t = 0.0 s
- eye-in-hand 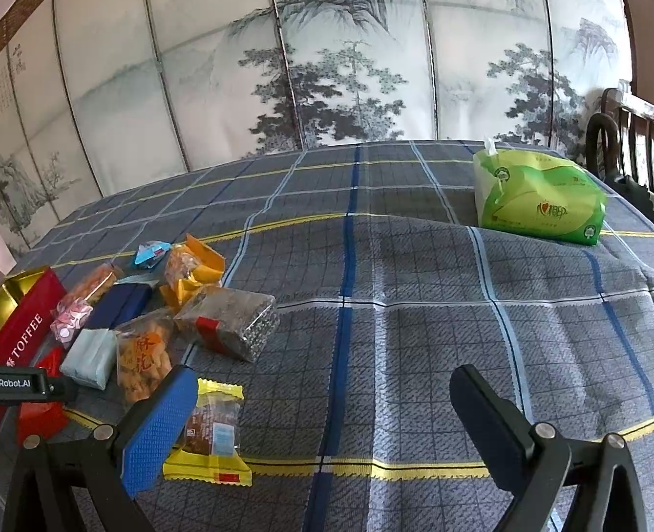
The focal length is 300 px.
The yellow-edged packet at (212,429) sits 4.6 in from the camera.
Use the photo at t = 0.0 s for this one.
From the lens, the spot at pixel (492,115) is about 35.0 in away.
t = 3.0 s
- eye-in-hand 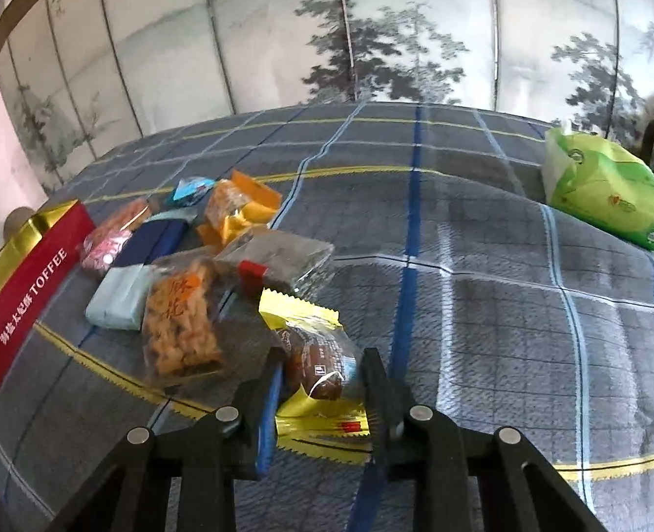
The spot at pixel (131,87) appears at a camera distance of 37.5 in.
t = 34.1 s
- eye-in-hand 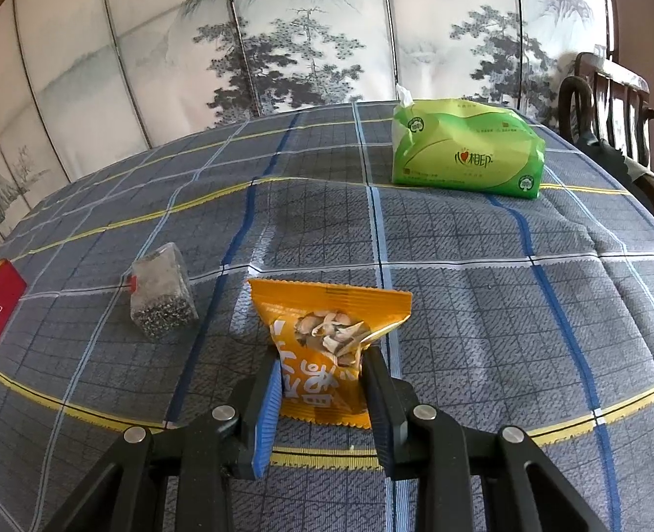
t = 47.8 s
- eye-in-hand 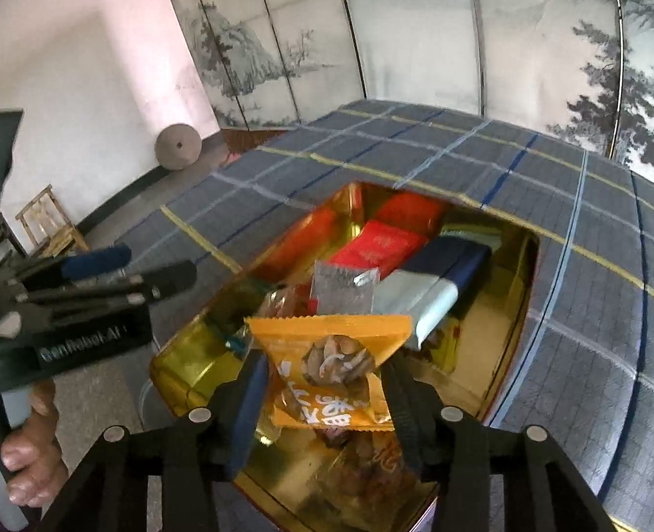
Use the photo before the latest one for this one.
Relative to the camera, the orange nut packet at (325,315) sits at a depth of 4.5 in.
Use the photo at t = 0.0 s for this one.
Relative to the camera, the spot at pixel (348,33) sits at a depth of 30.0 in.
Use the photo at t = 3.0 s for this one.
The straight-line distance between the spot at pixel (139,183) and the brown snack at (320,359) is 16.4 in.
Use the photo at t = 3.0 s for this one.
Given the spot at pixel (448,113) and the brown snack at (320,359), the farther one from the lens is the spot at pixel (448,113).
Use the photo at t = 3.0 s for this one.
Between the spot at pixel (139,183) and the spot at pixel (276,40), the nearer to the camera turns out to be the spot at pixel (139,183).
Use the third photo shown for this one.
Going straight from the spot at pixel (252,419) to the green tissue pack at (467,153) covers 9.0 in.
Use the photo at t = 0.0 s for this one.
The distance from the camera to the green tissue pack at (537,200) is 8.4 in.
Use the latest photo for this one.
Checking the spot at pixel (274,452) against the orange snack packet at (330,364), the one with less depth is the orange snack packet at (330,364).
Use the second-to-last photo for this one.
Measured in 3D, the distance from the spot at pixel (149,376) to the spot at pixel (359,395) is 4.7 in.
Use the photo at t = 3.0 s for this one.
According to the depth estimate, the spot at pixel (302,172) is 11.4 in from the camera.
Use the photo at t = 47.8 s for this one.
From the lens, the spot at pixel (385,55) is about 37.3 in away.
